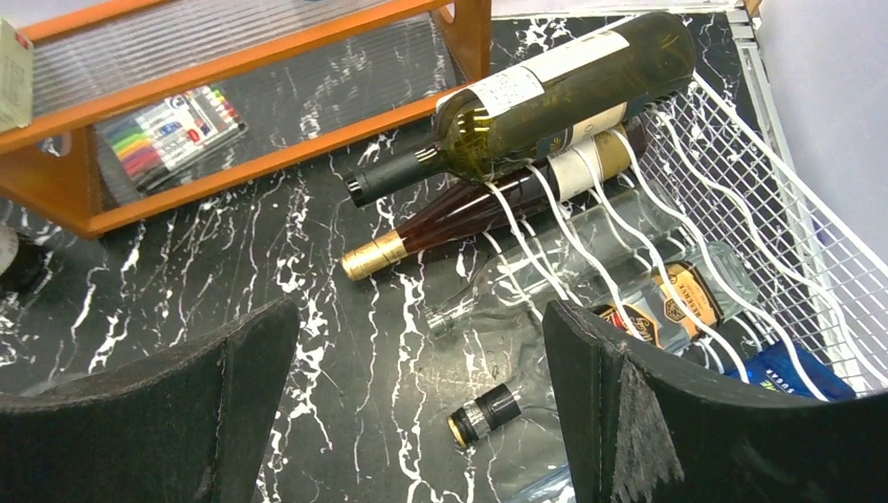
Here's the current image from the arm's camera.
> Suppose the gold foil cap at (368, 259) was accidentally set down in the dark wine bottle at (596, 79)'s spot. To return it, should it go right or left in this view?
left
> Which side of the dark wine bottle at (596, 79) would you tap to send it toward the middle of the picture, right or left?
right
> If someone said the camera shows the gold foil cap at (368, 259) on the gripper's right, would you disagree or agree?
disagree
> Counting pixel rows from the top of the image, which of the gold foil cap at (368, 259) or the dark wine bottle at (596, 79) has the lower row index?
the dark wine bottle
